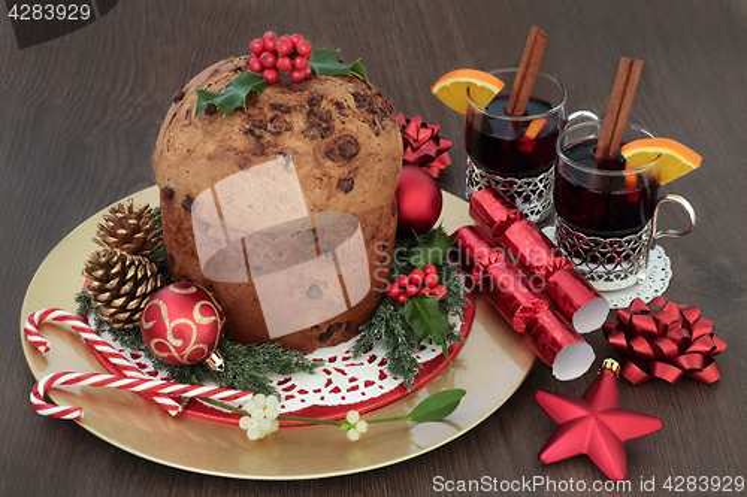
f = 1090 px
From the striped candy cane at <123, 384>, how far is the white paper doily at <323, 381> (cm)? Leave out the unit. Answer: 11.9
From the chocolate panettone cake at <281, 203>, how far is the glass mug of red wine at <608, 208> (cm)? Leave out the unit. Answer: 22.2
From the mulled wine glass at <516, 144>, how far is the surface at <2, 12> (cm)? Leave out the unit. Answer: 56.4
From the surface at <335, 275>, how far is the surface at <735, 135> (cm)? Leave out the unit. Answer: 40.6
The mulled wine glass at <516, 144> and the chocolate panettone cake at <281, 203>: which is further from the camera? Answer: mulled wine glass
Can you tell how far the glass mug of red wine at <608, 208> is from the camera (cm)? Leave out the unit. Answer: 70.6
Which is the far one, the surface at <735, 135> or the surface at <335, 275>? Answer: surface at <735, 135>
